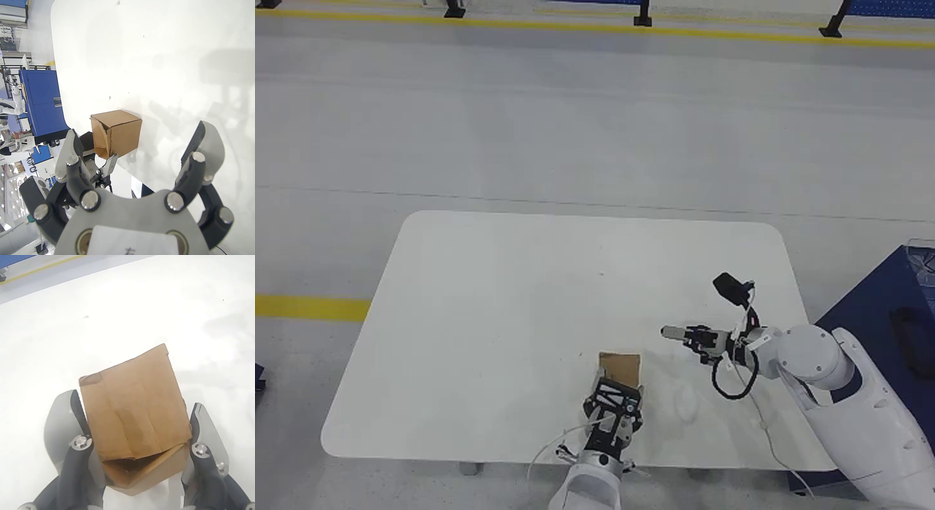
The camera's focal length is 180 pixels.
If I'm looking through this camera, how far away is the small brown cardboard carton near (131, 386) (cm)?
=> 14
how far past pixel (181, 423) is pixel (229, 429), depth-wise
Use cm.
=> 7
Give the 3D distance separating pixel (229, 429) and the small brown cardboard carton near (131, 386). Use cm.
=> 12
